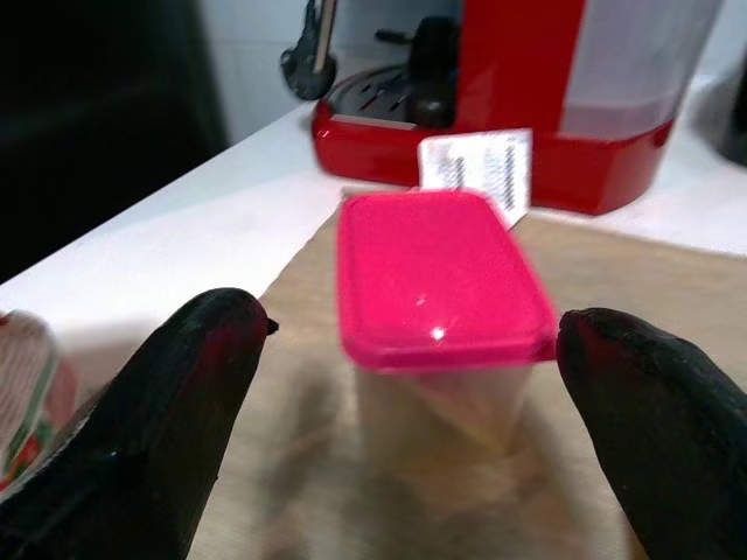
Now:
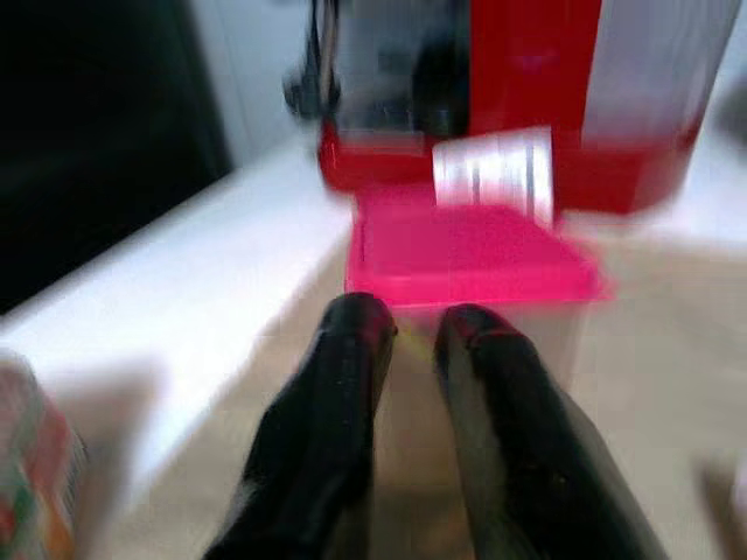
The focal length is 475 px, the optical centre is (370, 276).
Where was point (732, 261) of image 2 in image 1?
[685, 255]
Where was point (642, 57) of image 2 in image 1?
[620, 58]
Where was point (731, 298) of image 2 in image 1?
[677, 288]
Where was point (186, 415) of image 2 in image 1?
hidden
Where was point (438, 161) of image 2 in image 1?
[425, 145]
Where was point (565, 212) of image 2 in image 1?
[539, 203]
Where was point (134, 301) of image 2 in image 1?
[134, 264]
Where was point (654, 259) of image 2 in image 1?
[616, 249]
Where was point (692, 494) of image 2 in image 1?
hidden
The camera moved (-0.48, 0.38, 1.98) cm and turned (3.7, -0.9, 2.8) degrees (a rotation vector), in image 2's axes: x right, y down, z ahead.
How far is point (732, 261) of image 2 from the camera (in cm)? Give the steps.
Same point in image 1: (685, 255)
Lens distortion: small
With the camera's turn undone = (685, 255) rotated by (-3.7, 0.9, -2.8) degrees = (695, 270)
Shift in x = 695 − 732 = -37 px
Pixels from centre = 695 − 370 = 325 px
Depth = (focal length × move right − pixels from centre × move ahead) / shift = (475 × (-0.48) − 325 × 1.98) / (-37) = (-228 − 643.5) / (-37) = -871.5 / (-37) = 23.6 cm
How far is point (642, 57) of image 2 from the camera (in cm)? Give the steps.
Same point in image 1: (620, 58)
Lens distortion: small
With the camera's turn undone = (620, 58) rotated by (-3.7, 0.9, -2.8) degrees = (612, 81)
Shift in x = 612 − 642 = -30 px
Pixels from centre = 612 − 370 = 242 px
Depth = (focal length × move right − pixels from centre × move ahead) / shift = (475 × (-0.48) − 242 × 1.98) / (-30) = (-228 − 479.16) / (-30) = -707.16 / (-30) = 23.6 cm
